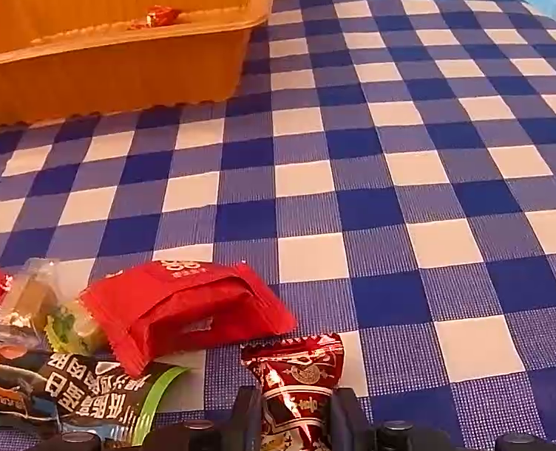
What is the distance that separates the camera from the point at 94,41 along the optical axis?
0.293m

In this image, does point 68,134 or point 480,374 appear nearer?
point 480,374

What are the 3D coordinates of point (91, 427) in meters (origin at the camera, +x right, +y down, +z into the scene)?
(-0.060, 0.063, 0.161)

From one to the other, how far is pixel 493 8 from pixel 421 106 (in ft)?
0.625

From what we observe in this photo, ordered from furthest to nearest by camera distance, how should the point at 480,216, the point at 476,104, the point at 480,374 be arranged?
the point at 476,104 > the point at 480,216 > the point at 480,374

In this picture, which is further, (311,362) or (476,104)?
(476,104)

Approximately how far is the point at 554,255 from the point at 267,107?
190mm

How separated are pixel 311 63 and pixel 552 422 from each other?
288 millimetres

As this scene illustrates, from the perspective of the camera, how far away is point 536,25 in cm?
40.9

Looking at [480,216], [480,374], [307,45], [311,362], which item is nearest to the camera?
[311,362]

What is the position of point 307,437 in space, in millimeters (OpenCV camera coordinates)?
(7, 54, 133)

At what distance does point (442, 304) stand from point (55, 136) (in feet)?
0.869

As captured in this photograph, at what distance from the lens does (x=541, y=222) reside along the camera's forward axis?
234 millimetres

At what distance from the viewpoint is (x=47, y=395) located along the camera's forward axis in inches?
6.68

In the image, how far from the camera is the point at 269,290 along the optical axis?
223 millimetres

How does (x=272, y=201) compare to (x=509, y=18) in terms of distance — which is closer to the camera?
(x=272, y=201)

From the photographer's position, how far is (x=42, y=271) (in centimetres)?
24.0

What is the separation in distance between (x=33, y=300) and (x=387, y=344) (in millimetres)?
146

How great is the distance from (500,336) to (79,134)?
275mm

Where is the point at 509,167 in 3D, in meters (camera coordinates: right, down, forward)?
(0.118, -0.031, 0.267)

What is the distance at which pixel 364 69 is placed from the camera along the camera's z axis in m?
0.362

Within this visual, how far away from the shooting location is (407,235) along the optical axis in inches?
9.35

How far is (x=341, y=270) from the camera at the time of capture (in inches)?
8.91
